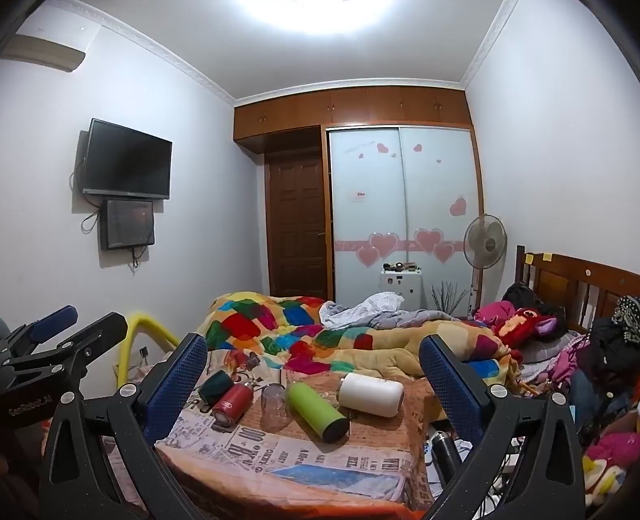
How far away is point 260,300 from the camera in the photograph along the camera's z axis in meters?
1.30

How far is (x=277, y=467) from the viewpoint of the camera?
343 millimetres

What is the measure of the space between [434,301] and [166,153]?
2592 mm

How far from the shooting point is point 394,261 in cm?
232.1

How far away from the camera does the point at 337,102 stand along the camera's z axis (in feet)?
7.23

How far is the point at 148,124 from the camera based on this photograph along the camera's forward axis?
1269 millimetres

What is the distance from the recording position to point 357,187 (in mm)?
2330

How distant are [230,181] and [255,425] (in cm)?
250.8

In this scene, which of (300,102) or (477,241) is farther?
(300,102)

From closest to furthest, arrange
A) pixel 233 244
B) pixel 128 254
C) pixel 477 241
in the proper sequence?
pixel 128 254 → pixel 477 241 → pixel 233 244

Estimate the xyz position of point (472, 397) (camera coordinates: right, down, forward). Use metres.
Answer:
(0.055, 0.048, 0.068)

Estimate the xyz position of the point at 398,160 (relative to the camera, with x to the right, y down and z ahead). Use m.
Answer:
(0.752, -0.949, 2.203)

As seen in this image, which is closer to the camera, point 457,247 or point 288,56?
point 288,56

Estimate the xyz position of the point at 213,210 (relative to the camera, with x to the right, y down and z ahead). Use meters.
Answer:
(-1.000, -0.477, 2.205)

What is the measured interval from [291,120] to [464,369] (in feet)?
8.92

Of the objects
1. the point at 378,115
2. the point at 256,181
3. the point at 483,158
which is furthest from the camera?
the point at 256,181

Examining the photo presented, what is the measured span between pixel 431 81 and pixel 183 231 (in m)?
2.76

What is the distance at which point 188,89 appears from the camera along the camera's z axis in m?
1.60

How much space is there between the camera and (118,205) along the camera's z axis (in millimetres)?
1077

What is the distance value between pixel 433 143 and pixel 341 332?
6.695 feet

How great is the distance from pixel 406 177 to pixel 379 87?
1.01 metres

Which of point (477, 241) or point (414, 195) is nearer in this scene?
point (477, 241)

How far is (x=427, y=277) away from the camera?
2.25 meters
